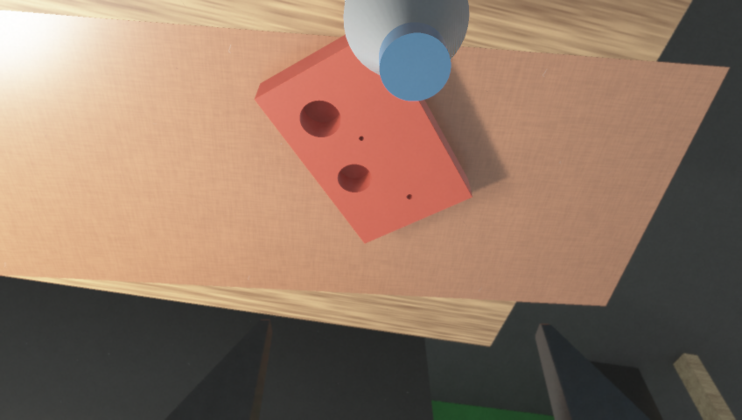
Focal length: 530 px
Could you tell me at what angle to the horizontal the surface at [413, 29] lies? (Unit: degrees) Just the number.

89

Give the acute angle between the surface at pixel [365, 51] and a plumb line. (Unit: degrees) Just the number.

25

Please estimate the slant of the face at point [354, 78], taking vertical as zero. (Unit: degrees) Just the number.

90

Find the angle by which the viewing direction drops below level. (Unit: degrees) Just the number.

52

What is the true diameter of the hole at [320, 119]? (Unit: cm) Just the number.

3

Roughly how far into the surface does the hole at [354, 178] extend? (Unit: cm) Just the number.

2

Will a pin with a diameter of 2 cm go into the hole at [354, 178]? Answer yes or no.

yes

